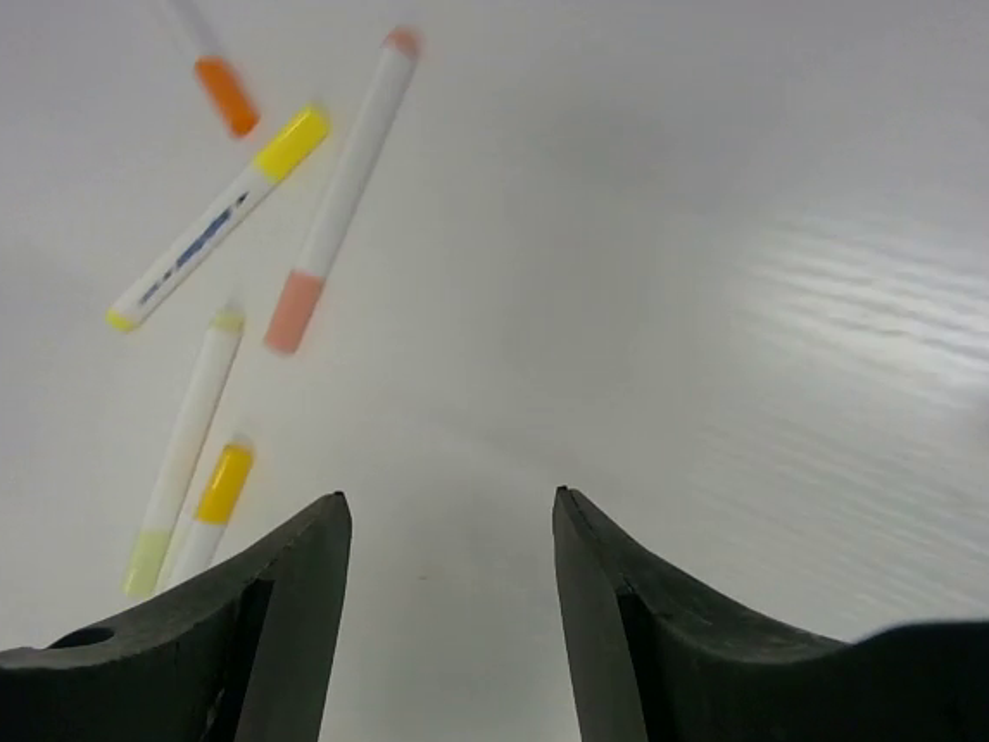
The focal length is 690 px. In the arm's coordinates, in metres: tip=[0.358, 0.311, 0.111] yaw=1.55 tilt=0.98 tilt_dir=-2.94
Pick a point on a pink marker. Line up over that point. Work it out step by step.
Pink marker: at (301, 294)
Spot straight below the gripper: (539, 493)
Gap right in the image ≈ -0.085 m
Gap up in the image ≈ 0.073 m
Image right, in the arm's axes = (cos(yaw), sin(yaw)) = (cos(1.55), sin(1.55)) = (0.021, 1.000)
Image up, in the arm's axes = (-sin(yaw), cos(yaw)) = (-1.000, 0.021)
Move = gap right × image right + gap up × image up = -0.085 × (0.021, 1.000) + 0.073 × (-1.000, 0.021) = (-0.075, -0.083) m
Goal = tip + move = (0.358, 0.311) + (-0.075, -0.083) = (0.283, 0.228) m
Length of the move = √((-0.075)² + (-0.083)²) = 0.112 m
Already lined up (within 0.02 m)? 0.112 ≥ 0.02, so no
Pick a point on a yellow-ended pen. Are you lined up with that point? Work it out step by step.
Yellow-ended pen: at (235, 461)
Spot straight below the gripper: (539, 493)
Gap right in the image ≈ -0.116 m
Gap up in the image ≈ 0.013 m
Image right, in the arm's axes = (cos(yaw), sin(yaw)) = (cos(1.55), sin(1.55)) = (0.021, 1.000)
Image up, in the arm's axes = (-sin(yaw), cos(yaw)) = (-1.000, 0.021)
Move = gap right × image right + gap up × image up = -0.116 × (0.021, 1.000) + 0.013 × (-1.000, 0.021) = (-0.015, -0.116) m
Goal = tip + move = (0.358, 0.311) + (-0.015, -0.116) = (0.343, 0.195) m
Length of the move = √((-0.015)² + (-0.116)²) = 0.117 m
Lined up (within 0.02 m)? 0.117 ≥ 0.02, so no
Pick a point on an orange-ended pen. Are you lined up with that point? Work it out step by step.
Orange-ended pen: at (216, 73)
Spot straight below the gripper: (539, 493)
Gap right in the image ≈ -0.120 m
Gap up in the image ≈ 0.163 m
Image right, in the arm's axes = (cos(yaw), sin(yaw)) = (cos(1.55), sin(1.55)) = (0.021, 1.000)
Image up, in the arm's axes = (-sin(yaw), cos(yaw)) = (-1.000, 0.021)
Move = gap right × image right + gap up × image up = -0.120 × (0.021, 1.000) + 0.163 × (-1.000, 0.021) = (-0.166, -0.117) m
Goal = tip + move = (0.358, 0.311) + (-0.166, -0.117) = (0.192, 0.194) m
Length of the move = √((-0.166)² + (-0.117)²) = 0.203 m
Lined up (within 0.02 m)? 0.203 ≥ 0.02, so no
